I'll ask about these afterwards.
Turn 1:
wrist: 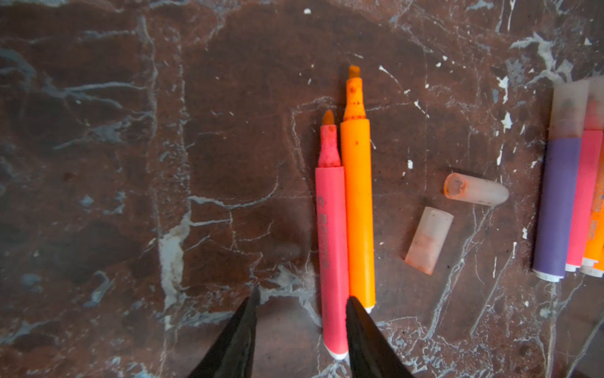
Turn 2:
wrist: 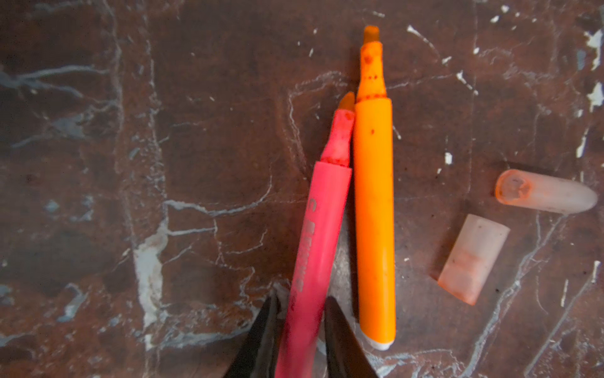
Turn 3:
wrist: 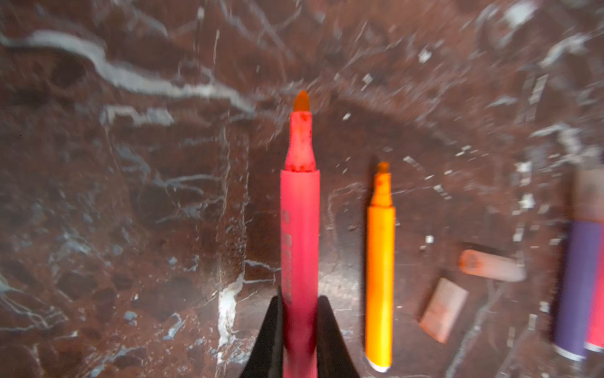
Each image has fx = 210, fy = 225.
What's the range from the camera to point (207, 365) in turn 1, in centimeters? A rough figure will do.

6 cm.

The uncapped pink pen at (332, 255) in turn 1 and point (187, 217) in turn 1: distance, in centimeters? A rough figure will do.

7 cm.

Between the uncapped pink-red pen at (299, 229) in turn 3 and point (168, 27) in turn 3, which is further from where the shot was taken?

Point (168, 27) in turn 3.

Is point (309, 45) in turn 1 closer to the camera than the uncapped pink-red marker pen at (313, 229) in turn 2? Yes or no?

No.

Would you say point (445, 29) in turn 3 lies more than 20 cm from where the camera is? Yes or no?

No.

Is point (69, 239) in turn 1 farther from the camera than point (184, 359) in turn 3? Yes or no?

No.

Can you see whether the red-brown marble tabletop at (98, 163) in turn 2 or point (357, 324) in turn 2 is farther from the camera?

Point (357, 324) in turn 2.

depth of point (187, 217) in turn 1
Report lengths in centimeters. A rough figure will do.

10 cm.

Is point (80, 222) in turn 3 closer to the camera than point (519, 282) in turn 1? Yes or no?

Yes.

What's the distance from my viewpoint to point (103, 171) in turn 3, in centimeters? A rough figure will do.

12 cm.

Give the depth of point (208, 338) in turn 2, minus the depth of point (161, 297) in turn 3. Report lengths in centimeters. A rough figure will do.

-3 cm.

